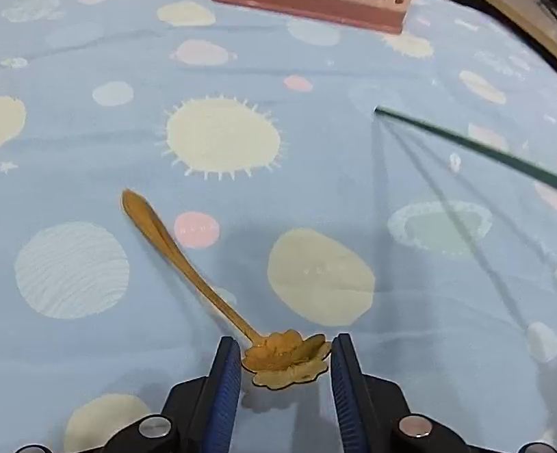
How much farther the spot at pixel 354,329 is than the spot at pixel 71,352 from the camera: 3.1 cm.
The distance from the camera to the spot at pixel 378,272 is 18.5 cm.
Looking through the camera, the spot at pixel 372,128 is about 25.1 cm away.
